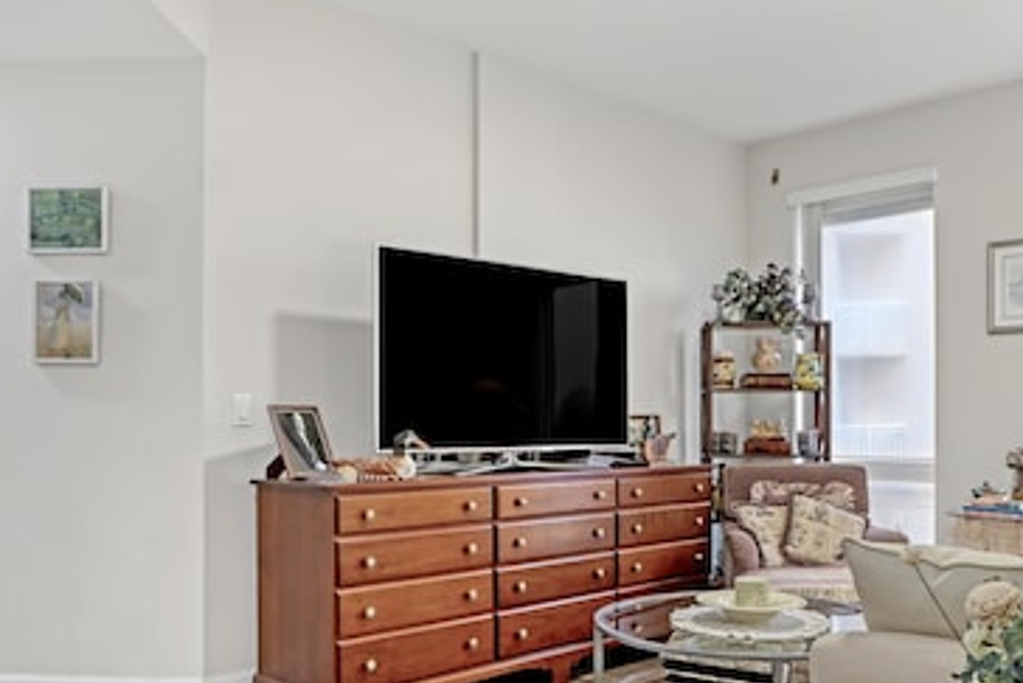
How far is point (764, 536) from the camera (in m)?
4.211
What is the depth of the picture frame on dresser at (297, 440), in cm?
330.1
